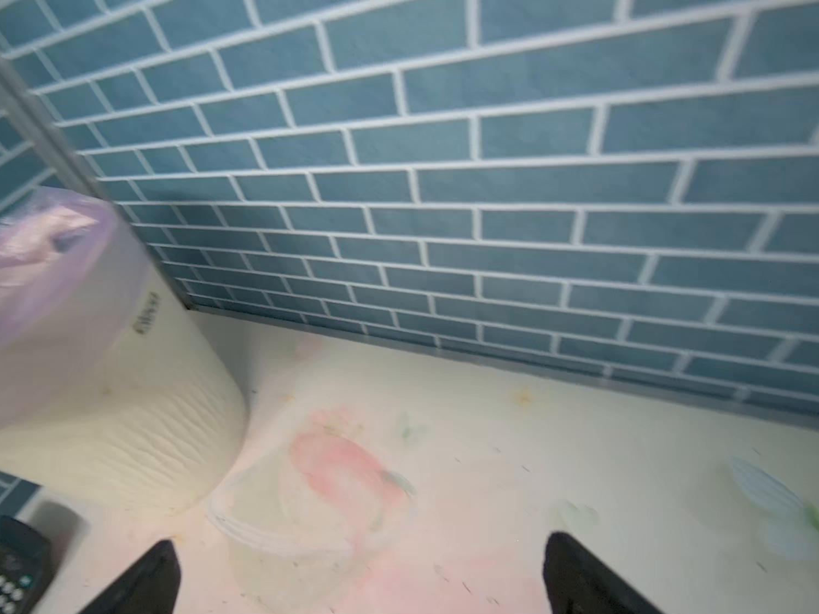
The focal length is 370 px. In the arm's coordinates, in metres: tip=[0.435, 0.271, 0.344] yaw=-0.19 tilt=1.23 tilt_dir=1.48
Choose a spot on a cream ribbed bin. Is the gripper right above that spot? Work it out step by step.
Cream ribbed bin: pixel (108, 409)
Spot straight below the gripper: below the picture
Error right in the picture ≈ -0.274 m
Error up in the picture ≈ 0.171 m
Picture right, in the arm's axes = (cos(yaw), sin(yaw)) = (cos(-0.19), sin(-0.19)) = (0.982, -0.189)
Picture up, in the arm's axes = (-sin(yaw), cos(yaw)) = (0.189, 0.982)
Move = error right × picture right + error up × picture up = -0.274 × (0.982, -0.189) + 0.171 × (0.189, 0.982) = (-0.237, 0.220) m
Goal = tip + move = (0.435, 0.271) + (-0.237, 0.220) = (0.198, 0.491) m
Length of the move = √((-0.237)² + 0.220²) = 0.323 m
Lined up (within 0.02 m)? 0.323 ≥ 0.02, so no
